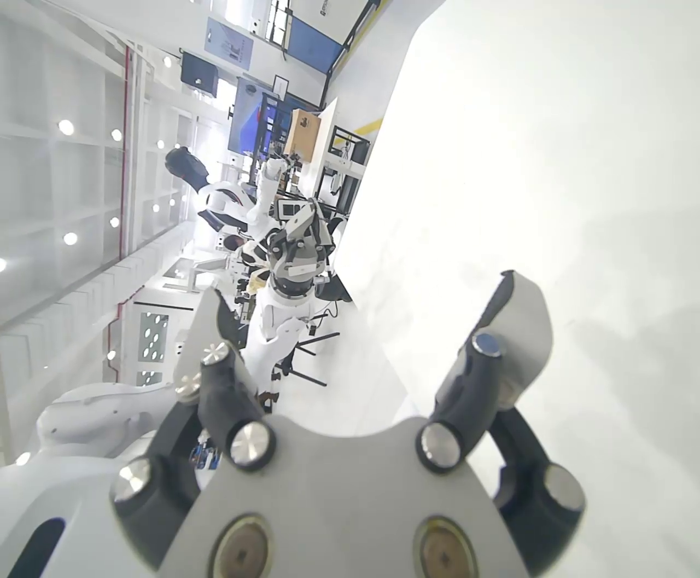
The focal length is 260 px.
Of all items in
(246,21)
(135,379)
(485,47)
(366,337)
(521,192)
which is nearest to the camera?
(521,192)

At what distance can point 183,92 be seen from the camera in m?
4.13

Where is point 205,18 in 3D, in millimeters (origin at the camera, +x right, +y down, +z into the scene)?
(-2092, -3581, 3397)

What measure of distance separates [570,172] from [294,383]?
4.07 meters

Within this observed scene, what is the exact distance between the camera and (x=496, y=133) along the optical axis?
286 mm

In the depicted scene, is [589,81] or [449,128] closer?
[589,81]

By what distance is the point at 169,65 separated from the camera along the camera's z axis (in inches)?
153.88

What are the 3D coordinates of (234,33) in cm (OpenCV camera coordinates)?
(-174.8, -351.3, 353.9)

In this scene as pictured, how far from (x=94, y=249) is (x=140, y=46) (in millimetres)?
3160

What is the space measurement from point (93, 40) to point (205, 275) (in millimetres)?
3632

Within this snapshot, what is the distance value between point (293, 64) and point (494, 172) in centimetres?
503.2

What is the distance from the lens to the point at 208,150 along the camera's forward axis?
4.49 metres

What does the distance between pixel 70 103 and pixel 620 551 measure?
17.877 feet

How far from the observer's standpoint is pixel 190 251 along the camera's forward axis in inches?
196.16

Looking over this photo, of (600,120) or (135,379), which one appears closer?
(600,120)

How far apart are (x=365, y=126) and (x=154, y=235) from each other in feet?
15.63

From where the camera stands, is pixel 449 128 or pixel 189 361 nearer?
pixel 189 361

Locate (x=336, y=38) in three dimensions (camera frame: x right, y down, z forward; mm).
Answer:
(-271, -3341, 3465)

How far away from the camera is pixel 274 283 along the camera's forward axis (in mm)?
380

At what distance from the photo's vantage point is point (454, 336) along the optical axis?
0.28 meters

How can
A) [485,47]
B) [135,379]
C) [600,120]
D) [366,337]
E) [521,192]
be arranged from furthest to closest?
1. [135,379]
2. [366,337]
3. [485,47]
4. [521,192]
5. [600,120]

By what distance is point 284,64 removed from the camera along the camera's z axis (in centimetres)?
389.2

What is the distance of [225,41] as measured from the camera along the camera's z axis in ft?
11.66
